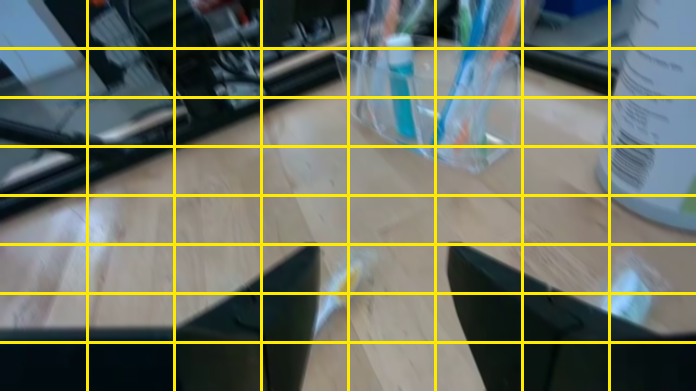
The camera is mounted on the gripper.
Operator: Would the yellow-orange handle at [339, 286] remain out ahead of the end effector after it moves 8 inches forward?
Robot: No.
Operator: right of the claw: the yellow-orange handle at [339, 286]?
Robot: No.
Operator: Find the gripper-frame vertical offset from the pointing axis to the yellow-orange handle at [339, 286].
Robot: Down by 3.0 inches.
